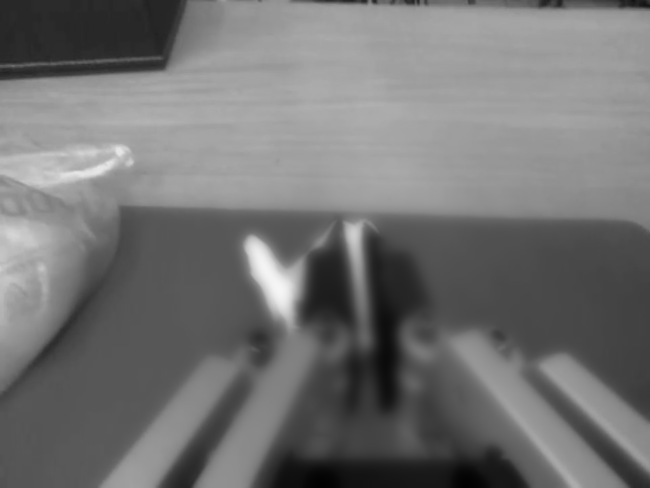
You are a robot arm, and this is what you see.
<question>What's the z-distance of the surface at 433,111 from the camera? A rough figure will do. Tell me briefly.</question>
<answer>0.28 m.</answer>
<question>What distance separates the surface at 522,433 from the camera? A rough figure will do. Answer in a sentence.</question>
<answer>It's roughly 0.06 m from the lens.</answer>
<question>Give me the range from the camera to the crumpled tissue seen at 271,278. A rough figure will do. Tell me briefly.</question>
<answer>0.15 m.</answer>
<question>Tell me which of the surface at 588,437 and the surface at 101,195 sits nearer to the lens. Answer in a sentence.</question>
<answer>The surface at 588,437 is nearer the lens.</answer>
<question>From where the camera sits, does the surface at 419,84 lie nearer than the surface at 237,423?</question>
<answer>no</answer>
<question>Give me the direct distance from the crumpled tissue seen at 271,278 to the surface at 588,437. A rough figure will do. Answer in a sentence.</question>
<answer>I get 0.12 m.</answer>
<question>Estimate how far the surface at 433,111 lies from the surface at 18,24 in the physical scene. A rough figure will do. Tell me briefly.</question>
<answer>Just about 0.35 m.</answer>
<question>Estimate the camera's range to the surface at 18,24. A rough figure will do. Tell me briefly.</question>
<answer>Approximately 0.27 m.</answer>
